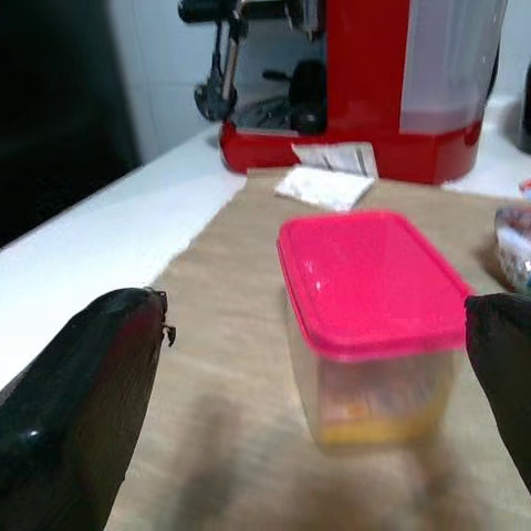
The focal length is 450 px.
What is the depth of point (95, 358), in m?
0.066
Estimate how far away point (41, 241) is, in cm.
34.8
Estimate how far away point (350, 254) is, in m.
0.182
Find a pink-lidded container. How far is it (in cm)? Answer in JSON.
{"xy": [367, 314], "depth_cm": 14.9}
